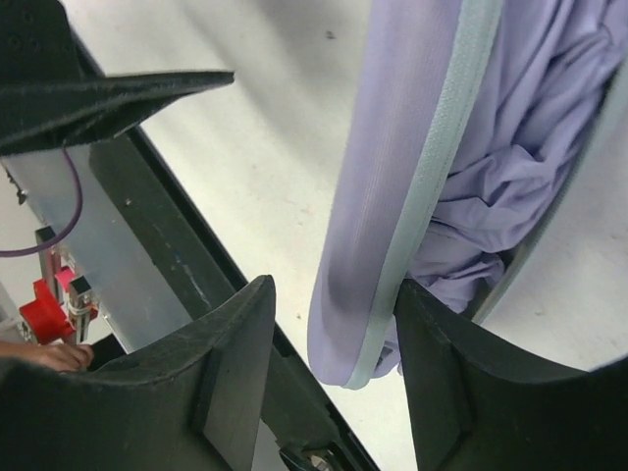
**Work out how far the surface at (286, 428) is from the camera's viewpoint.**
0.457 m

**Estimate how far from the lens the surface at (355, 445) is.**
0.381 m

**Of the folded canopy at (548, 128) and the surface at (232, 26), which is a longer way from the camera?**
the surface at (232, 26)

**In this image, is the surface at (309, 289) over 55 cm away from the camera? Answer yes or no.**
no

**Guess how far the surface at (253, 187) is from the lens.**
0.313 m

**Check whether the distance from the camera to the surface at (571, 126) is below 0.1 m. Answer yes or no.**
no

